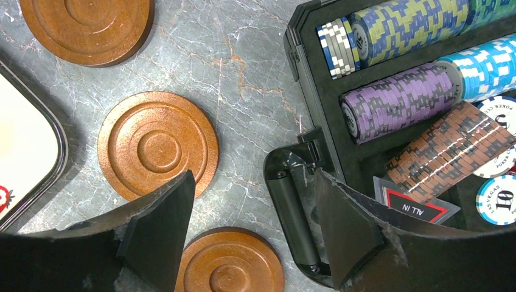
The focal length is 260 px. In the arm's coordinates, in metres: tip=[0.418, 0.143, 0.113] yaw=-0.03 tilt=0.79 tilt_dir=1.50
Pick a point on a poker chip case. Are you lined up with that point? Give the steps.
Poker chip case: at (327, 151)
Spot straight below the gripper: (251, 153)
Error right in the picture ≈ 0.057 m
Error up in the picture ≈ 0.007 m
Picture right, in the arm's axes = (cos(yaw), sin(yaw)) = (cos(-0.03), sin(-0.03)) = (1.000, -0.030)
Picture up, in the arm's axes = (-sin(yaw), cos(yaw)) = (0.030, 1.000)
Move = error right · picture right + error up · picture up = 0.057 · (1.000, -0.030) + 0.007 · (0.030, 1.000) = (0.057, 0.005) m
New position = tip + move = (0.418, 0.143) + (0.057, 0.005) = (0.475, 0.148) m
Length of the move = √(0.057² + 0.005²) = 0.057 m
Lined up (within 0.02 m)? 0.057 ≥ 0.02, so no
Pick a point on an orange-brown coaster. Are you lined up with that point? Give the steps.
Orange-brown coaster: at (158, 142)
Spot straight below the gripper: (251, 153)
Error right in the picture ≈ -0.086 m
Error up in the picture ≈ 0.011 m
Picture right, in the arm's axes = (cos(yaw), sin(yaw)) = (cos(-0.03), sin(-0.03)) = (1.000, -0.030)
Picture up, in the arm's axes = (-sin(yaw), cos(yaw)) = (0.030, 1.000)
Move = error right · picture right + error up · picture up = -0.086 · (1.000, -0.030) + 0.011 · (0.030, 1.000) = (-0.086, 0.014) m
New position = tip + move = (0.418, 0.143) + (-0.086, 0.014) = (0.332, 0.157) m
Length of the move = √((-0.086)² + 0.014²) = 0.087 m
Lined up (within 0.02 m)? 0.087 ≥ 0.02, so no
